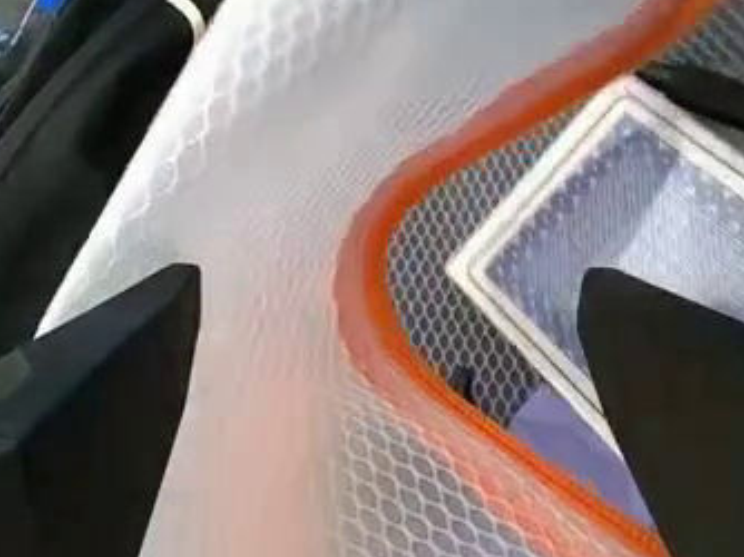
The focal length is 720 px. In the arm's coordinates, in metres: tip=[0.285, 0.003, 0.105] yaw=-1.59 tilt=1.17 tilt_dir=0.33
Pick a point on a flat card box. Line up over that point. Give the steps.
Flat card box: at (705, 257)
Where the gripper would land: (630, 486)
Offset right in the picture ≈ 0.035 m
Offset up in the picture ≈ 0.049 m
Picture right, in the arm's axes = (cos(yaw), sin(yaw)) = (cos(-1.59), sin(-1.59)) = (-0.019, -1.000)
Picture up, in the arm's axes = (-sin(yaw), cos(yaw)) = (1.000, -0.019)
Move = offset right × picture right + offset up × picture up = 0.035 × (-0.019, -1.000) + 0.049 × (1.000, -0.019) = (0.048, -0.036) m
Target = tip + move = (0.285, 0.003) + (0.048, -0.036) = (0.333, -0.033) m
Length of the move = √(0.048² + (-0.036)²) = 0.060 m
Already lined up (within 0.02 m)? 0.060 ≥ 0.02, so no
